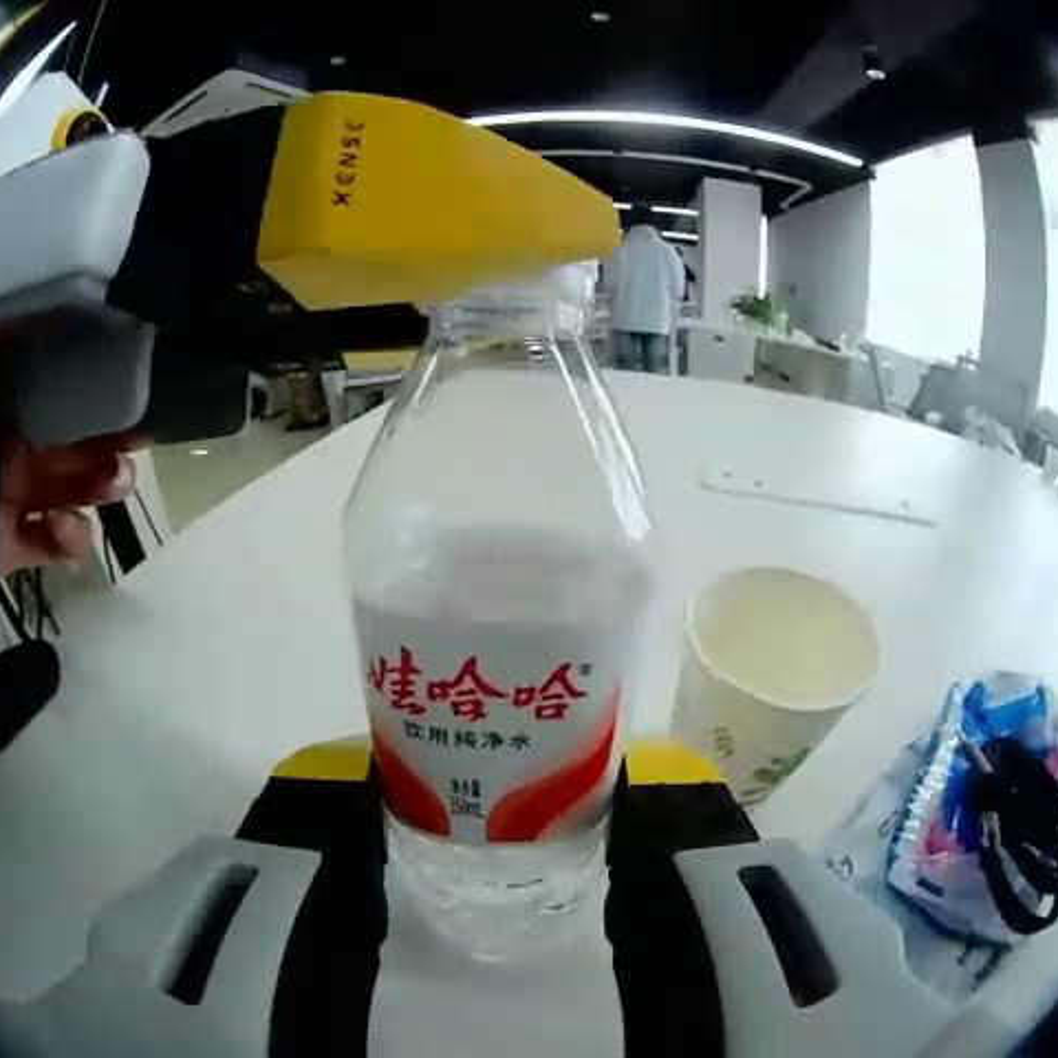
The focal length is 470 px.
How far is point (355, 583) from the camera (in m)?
0.064
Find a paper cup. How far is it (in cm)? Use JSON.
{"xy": [783, 644], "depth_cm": 14.7}
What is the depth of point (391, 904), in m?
0.119
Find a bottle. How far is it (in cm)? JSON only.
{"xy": [499, 512], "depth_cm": 5.8}
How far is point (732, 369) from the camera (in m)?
2.614
